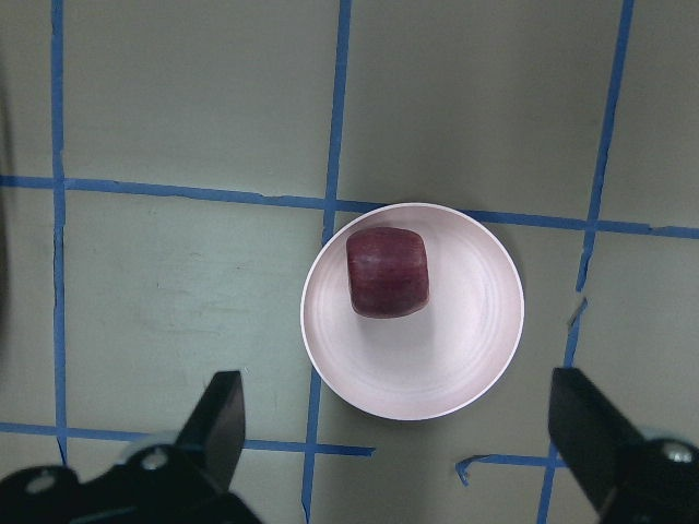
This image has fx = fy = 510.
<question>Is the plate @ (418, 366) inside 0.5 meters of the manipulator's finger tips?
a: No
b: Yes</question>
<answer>b: Yes</answer>
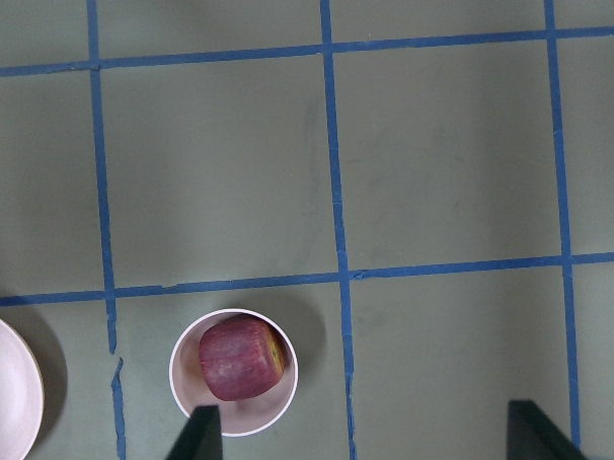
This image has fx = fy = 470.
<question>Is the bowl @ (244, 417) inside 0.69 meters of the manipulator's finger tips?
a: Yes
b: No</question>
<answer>a: Yes</answer>
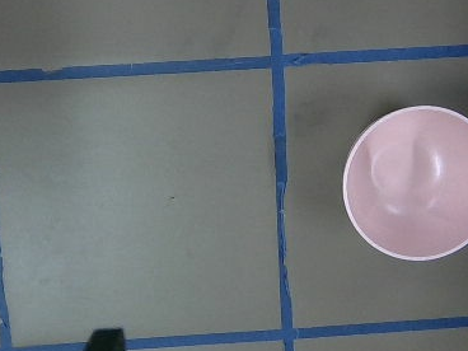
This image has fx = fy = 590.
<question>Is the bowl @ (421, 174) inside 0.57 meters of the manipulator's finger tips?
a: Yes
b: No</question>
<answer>a: Yes</answer>
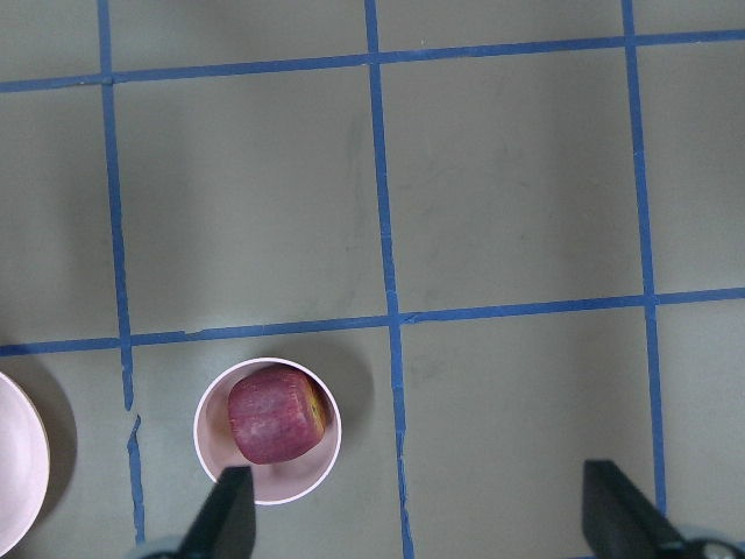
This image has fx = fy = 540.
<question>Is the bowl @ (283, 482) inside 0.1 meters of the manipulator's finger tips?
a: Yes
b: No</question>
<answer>b: No</answer>
